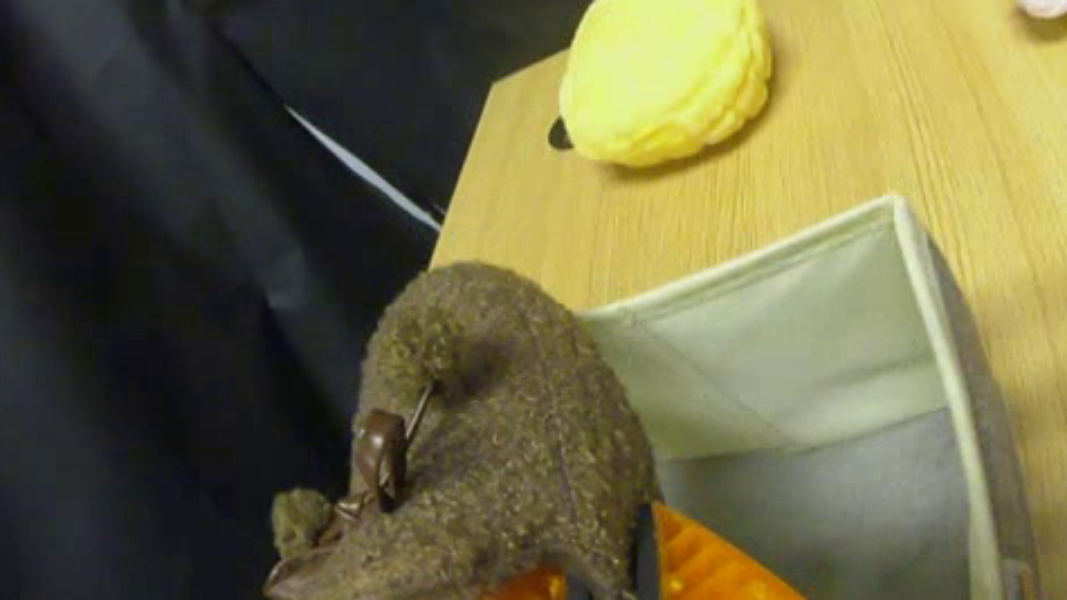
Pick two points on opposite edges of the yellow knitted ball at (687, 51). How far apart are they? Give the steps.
True span ~ 14.3 cm
Endpoints: (561, 94), (763, 26)
Apparent span = sqrt((763 - 561)**2 + (94 - 26)**2) = 213 px
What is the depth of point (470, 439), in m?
0.13
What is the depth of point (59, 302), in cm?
59.2
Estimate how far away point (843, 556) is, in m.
0.27
